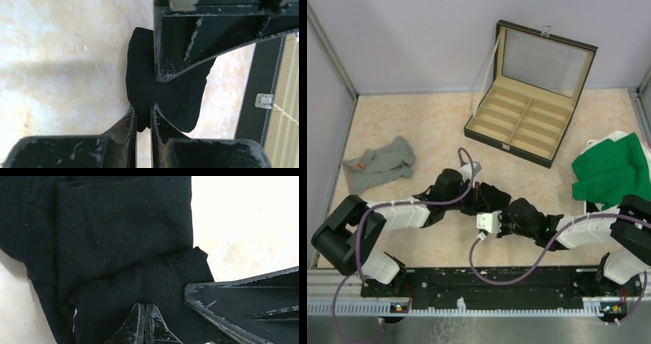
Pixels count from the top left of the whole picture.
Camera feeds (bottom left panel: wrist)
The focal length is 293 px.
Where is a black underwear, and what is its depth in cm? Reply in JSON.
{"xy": [117, 228], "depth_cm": 14.7}
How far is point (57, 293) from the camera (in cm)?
14.1
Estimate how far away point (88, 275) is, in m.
0.142
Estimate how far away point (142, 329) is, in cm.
11.3
